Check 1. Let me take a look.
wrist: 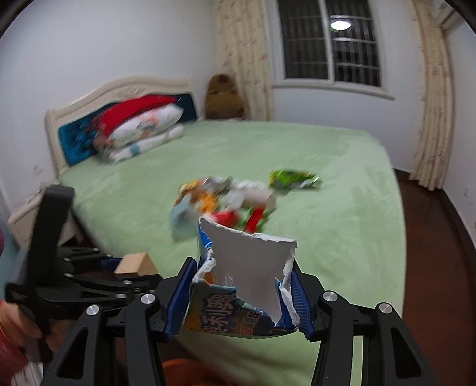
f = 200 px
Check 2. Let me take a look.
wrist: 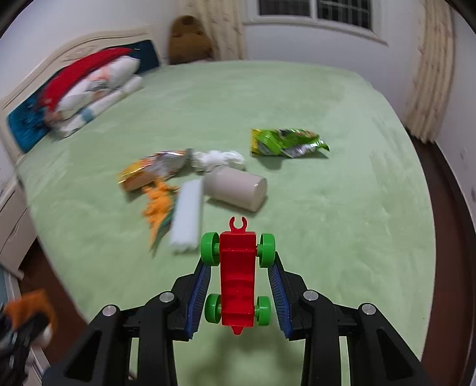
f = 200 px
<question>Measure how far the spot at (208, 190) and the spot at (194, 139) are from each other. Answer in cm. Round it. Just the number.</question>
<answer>21</answer>
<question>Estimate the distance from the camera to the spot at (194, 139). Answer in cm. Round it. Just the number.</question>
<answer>43</answer>
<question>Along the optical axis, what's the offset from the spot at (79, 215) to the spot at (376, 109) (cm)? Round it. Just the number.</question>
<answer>23</answer>
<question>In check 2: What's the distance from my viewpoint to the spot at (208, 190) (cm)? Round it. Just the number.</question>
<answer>27</answer>
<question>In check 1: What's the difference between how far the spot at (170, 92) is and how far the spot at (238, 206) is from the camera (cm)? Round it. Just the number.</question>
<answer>166</answer>
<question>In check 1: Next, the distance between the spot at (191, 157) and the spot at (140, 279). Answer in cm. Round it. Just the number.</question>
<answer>82</answer>
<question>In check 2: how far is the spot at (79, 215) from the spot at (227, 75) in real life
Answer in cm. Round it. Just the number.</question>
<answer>97</answer>
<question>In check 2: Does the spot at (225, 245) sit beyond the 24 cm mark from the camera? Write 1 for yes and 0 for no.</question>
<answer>0</answer>
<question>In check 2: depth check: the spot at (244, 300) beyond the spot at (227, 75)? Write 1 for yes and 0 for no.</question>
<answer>0</answer>
